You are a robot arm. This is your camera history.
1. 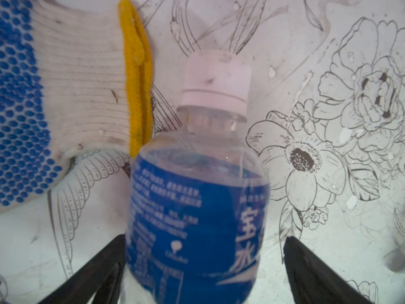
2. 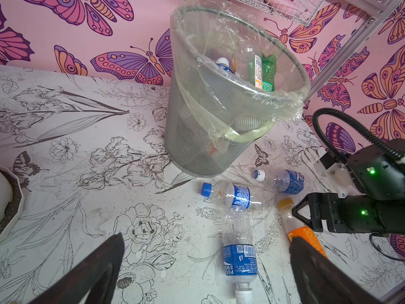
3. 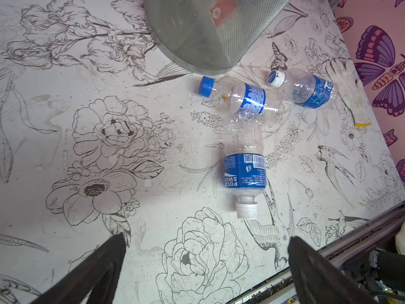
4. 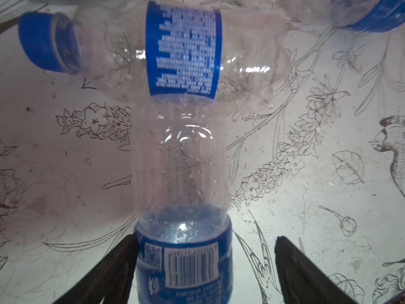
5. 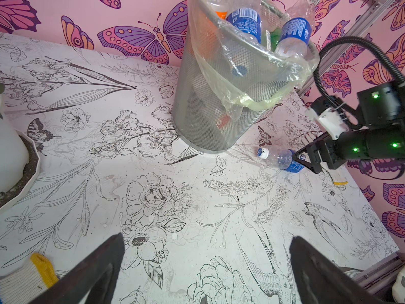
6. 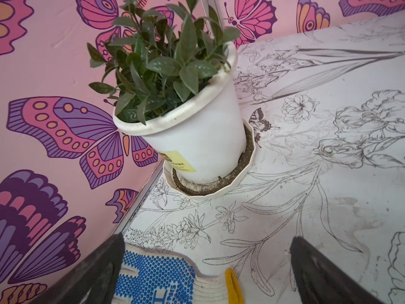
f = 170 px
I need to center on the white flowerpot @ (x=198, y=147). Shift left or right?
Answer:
Left.
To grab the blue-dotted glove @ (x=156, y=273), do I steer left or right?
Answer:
Left.
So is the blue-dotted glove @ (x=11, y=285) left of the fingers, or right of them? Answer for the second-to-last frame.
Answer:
Left.
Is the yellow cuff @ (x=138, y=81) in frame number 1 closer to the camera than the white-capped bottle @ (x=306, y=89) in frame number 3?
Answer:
Yes.
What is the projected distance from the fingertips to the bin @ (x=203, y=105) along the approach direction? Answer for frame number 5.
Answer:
Approx. 288mm.
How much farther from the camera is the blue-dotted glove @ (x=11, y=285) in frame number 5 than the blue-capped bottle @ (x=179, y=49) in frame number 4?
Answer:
146mm.
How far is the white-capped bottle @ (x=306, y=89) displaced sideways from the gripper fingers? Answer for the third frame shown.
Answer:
217mm right.
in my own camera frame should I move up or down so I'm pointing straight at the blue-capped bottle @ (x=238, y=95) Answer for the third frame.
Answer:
Up.
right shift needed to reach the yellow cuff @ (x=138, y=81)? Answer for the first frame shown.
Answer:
No.
